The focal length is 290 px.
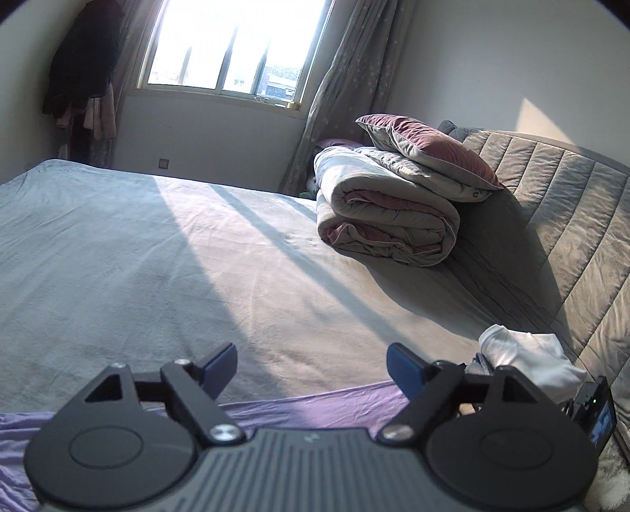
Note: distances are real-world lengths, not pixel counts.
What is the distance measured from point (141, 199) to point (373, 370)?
0.943 metres

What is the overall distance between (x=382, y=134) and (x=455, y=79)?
2.688 feet

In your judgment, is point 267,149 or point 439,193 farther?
point 267,149

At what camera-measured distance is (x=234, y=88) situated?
200.1cm

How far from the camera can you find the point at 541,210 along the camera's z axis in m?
0.743

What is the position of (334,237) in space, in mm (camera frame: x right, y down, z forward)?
(77, -129, 951)

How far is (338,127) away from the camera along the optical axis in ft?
6.873

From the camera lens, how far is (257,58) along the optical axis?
189.8cm

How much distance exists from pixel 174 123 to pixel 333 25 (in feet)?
4.932

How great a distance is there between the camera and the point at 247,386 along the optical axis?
396mm

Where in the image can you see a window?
(232, 47)

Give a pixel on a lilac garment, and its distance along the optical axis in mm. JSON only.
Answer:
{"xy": [299, 410], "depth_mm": 383}

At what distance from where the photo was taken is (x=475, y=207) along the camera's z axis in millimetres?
1009

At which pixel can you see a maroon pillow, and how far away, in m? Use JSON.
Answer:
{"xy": [425, 149], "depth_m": 0.822}

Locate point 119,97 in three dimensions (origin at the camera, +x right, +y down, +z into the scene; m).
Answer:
(-1.495, -1.408, 1.623)

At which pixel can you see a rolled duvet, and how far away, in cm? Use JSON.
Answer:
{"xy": [386, 220], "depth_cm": 93.7}

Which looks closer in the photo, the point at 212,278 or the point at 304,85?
the point at 212,278

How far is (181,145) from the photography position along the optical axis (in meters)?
2.001

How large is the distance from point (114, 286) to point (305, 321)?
0.388m

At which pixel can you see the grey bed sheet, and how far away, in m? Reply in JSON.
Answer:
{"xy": [196, 256], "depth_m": 0.671}

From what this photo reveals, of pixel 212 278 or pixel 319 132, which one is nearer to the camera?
pixel 212 278

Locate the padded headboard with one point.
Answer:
[570,205]

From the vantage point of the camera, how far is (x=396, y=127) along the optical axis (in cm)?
100.6
